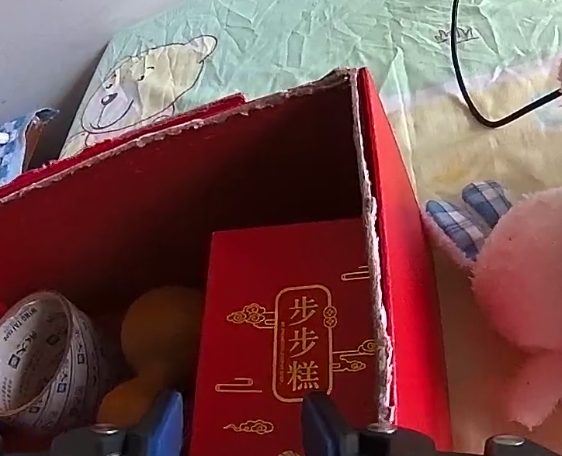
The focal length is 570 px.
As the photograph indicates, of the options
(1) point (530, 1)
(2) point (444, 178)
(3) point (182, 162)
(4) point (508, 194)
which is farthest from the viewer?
(1) point (530, 1)

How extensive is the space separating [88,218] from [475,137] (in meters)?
0.23

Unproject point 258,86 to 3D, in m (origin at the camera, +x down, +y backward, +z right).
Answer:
(-0.118, -0.472, -0.018)

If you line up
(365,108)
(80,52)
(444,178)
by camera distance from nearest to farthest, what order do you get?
(365,108) < (444,178) < (80,52)

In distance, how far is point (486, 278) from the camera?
23.2cm

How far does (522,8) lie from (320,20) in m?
0.18

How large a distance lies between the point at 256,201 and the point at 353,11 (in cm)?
28.3

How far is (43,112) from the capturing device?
68.9 cm

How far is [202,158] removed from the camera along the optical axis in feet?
0.85

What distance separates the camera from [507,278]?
220 millimetres

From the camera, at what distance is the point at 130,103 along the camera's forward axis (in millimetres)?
547

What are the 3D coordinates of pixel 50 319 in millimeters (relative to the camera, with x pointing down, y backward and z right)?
(58, -349, -147)

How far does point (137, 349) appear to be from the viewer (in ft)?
0.95

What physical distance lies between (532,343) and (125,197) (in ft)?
0.66

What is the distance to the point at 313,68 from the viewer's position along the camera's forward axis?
45.8 centimetres

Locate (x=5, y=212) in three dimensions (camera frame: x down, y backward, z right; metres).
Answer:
(-0.010, -0.292, -0.150)

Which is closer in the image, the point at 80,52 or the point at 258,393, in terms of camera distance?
the point at 258,393

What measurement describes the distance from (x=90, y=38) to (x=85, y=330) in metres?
0.50

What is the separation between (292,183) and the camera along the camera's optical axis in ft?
0.88

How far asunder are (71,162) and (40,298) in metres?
0.10

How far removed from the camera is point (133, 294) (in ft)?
1.15

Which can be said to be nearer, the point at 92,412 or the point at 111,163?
the point at 111,163

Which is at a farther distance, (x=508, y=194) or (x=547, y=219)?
(x=508, y=194)
